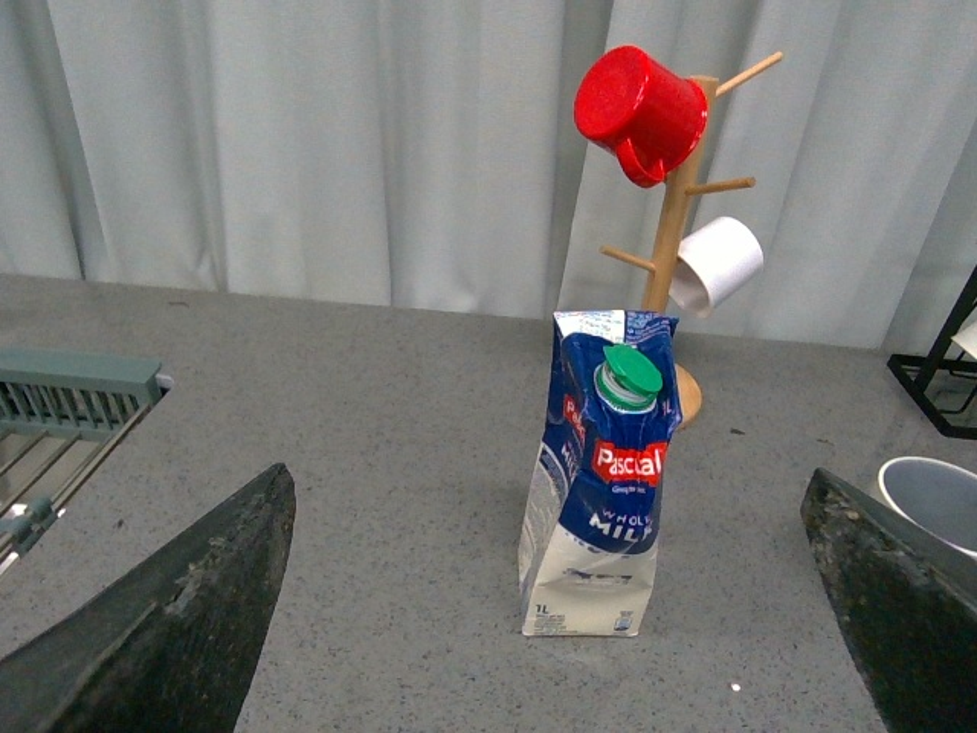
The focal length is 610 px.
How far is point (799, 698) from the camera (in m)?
0.359
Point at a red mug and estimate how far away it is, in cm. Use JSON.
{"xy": [646, 113], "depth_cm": 40.3}
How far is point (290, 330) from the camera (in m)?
0.671
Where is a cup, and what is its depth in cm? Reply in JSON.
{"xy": [721, 255], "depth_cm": 52.2}
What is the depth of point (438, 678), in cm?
35.5
